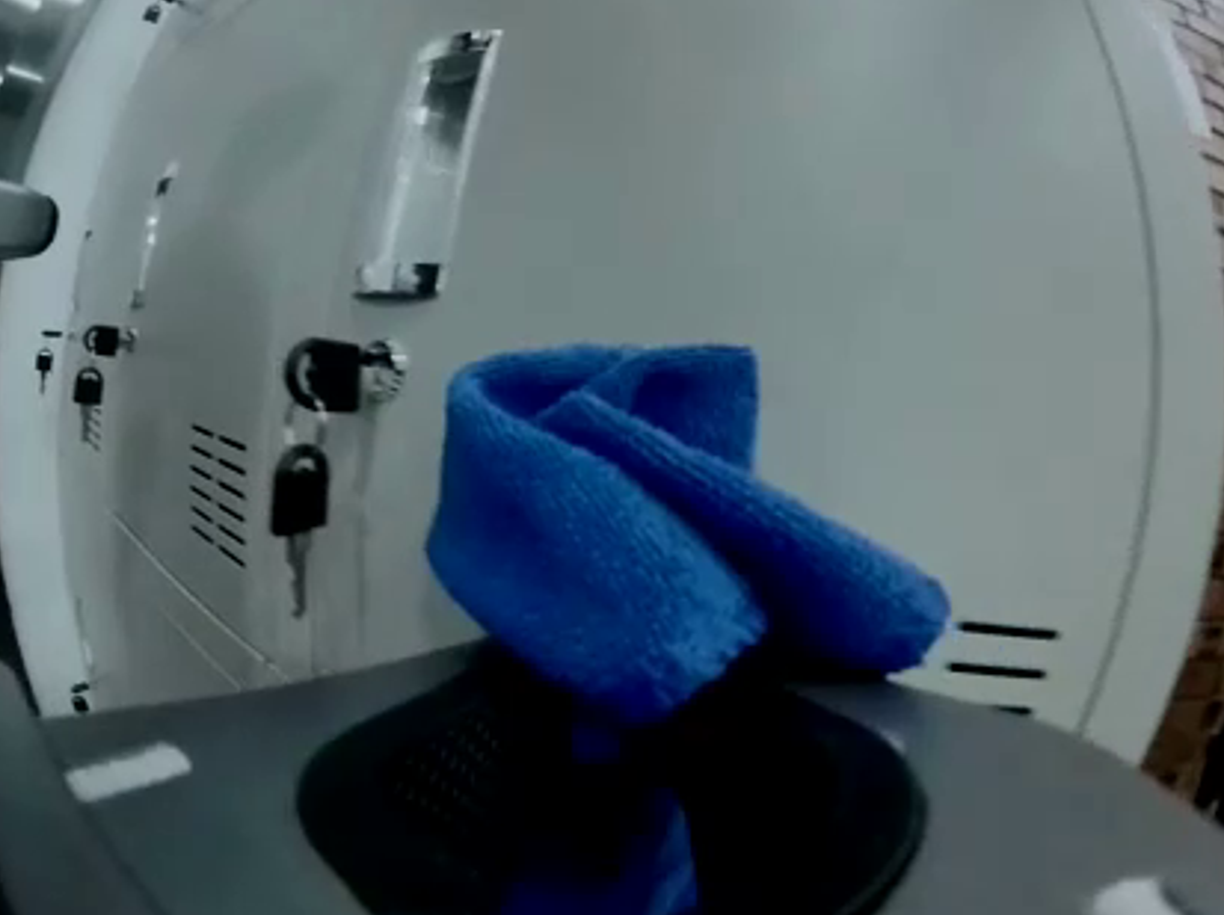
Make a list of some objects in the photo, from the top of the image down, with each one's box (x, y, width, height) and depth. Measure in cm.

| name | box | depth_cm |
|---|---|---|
| key | [285, 338, 77, 77] | 11.4 |
| key | [270, 444, 59, 175] | 11.8 |

